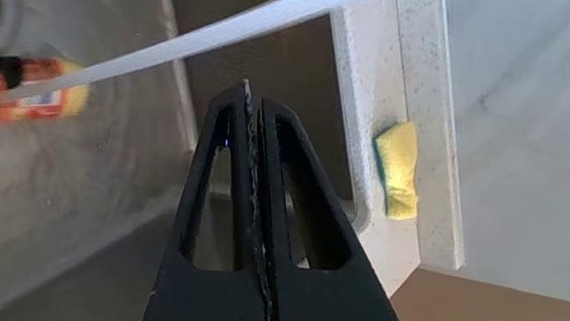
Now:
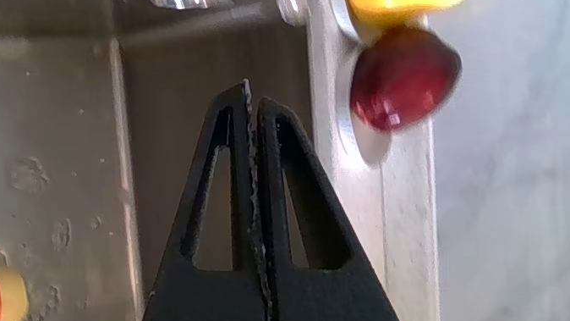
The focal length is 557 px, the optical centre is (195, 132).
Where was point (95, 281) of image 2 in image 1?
[147, 85]
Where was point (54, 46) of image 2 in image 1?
out of view
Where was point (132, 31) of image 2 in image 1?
out of view
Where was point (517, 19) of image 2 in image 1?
out of view
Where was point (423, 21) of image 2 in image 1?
out of view
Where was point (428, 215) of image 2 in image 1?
out of view
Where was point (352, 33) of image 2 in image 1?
out of view
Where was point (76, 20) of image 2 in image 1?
out of view
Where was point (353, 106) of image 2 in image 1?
out of view
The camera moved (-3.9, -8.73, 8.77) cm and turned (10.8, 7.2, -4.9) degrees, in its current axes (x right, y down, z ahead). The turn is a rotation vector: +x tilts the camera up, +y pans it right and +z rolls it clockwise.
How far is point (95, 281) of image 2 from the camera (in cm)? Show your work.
Match in image 1: (147, 85)
Lens distortion: small
With the camera's turn undone = (147, 85) rotated by (-10.8, -7.2, 4.9) degrees = (75, 183)
Parallax in y = 183 − 281 = -98 px
Pixels from centre = 183 − 132 = 51 px
Depth = (focal length × move down − pixels from centre × move ahead) / parallax = (557 × (-8.73) − 51 × 8.77) / (-98) = (-4862.61 − 447.27) / (-98) = -5309.88 / (-98) = 54.2 cm
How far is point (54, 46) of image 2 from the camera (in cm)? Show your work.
Match in image 1: out of view, so can't triangulate
Estimated depth ≈ 50.9 cm
